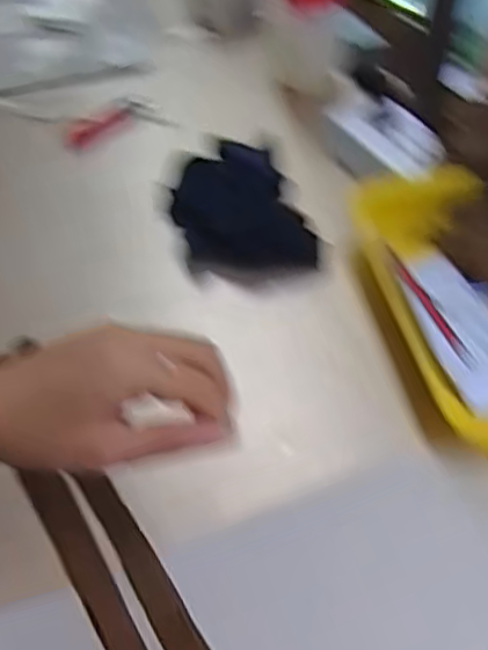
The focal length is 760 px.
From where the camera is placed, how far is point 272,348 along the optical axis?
0.562 metres

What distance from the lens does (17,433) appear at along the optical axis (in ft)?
1.154

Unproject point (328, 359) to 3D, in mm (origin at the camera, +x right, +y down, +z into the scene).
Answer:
(62, 25, 550)

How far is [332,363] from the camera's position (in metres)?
0.549

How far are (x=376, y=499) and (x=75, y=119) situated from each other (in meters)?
0.470

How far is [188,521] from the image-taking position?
475 millimetres

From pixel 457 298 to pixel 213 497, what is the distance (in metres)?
0.254

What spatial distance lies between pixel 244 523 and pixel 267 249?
0.759 ft

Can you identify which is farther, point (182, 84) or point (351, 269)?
point (182, 84)

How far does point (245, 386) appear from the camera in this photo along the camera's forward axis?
1.777 ft

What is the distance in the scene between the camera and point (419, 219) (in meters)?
0.622

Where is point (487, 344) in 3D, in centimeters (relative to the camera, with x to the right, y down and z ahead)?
(18.8, 1.5, 57.8)

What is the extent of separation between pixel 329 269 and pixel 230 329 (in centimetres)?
9.7

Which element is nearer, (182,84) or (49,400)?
(49,400)

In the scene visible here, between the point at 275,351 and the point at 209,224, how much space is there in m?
0.137

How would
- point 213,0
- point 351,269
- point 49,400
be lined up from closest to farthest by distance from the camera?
point 49,400, point 351,269, point 213,0

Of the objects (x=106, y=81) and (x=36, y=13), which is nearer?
(x=106, y=81)

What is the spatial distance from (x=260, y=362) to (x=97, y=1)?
21.51 inches

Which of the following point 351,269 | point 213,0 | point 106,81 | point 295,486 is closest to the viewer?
point 295,486

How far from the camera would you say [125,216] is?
69.0cm

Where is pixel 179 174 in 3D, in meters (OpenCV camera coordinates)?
(-0.058, -0.134, 0.671)

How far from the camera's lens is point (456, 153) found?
0.652 meters

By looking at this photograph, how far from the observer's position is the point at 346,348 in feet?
1.816
